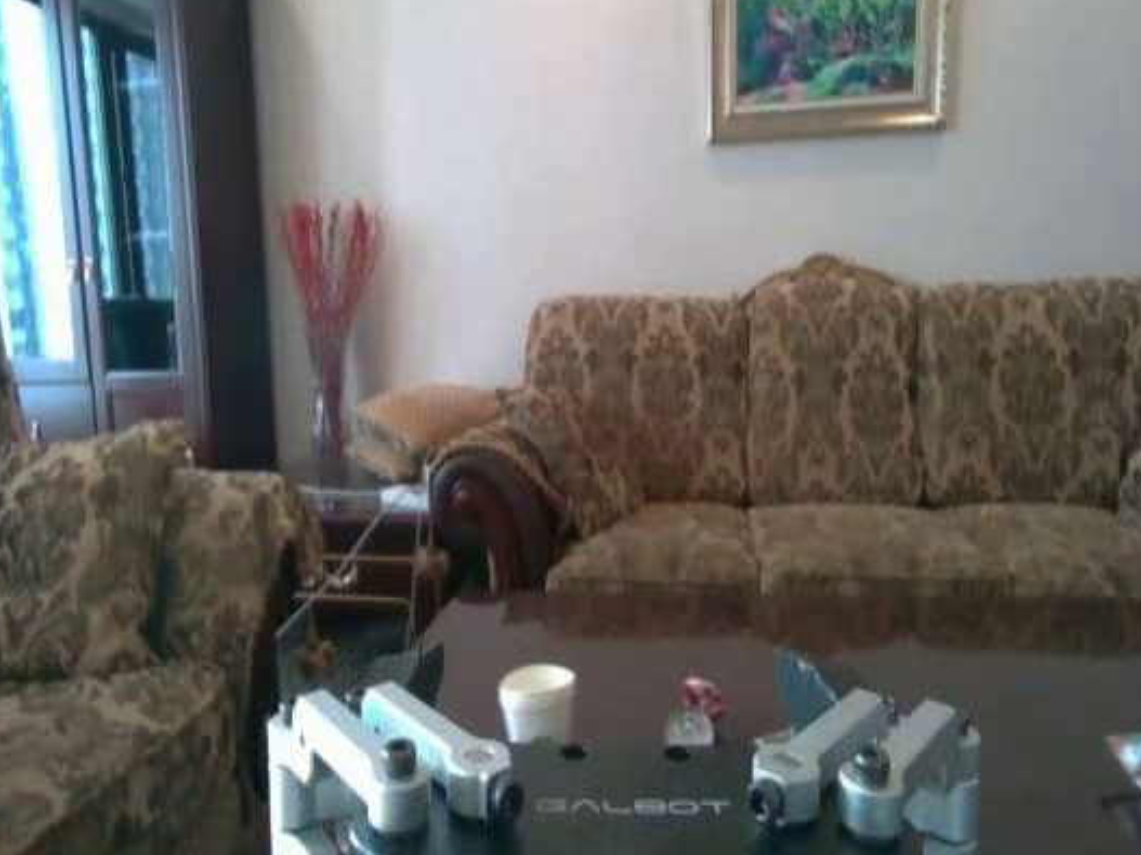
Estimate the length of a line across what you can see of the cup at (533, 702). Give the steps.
True span ≈ 7.6 cm
Edges: (500, 701), (571, 705)
Apparent span = √((571 - 500)² + (705 - 701)²) = 71 px
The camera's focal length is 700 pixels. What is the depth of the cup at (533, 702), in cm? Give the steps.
Distance = focal length · true span / apparent span = 700 · 7.6 / 71 = 74.9 cm
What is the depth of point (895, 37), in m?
2.367
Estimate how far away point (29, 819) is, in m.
0.899
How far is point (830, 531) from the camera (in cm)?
180.4
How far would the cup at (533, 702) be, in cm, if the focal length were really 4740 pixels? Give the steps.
Distance = focal length · true span / apparent span = 4740 · 7.6 / 71 = 507.4 cm
